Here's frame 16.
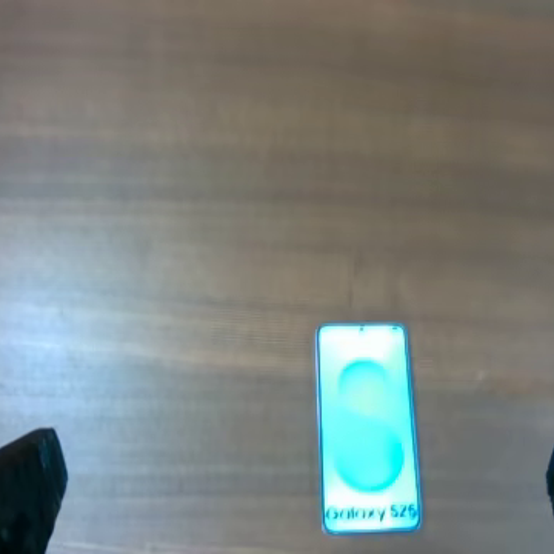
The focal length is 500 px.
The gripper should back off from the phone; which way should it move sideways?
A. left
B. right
A.
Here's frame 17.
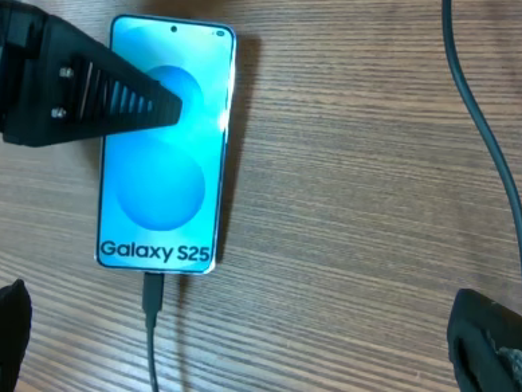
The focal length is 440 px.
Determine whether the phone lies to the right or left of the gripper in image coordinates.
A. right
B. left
B.
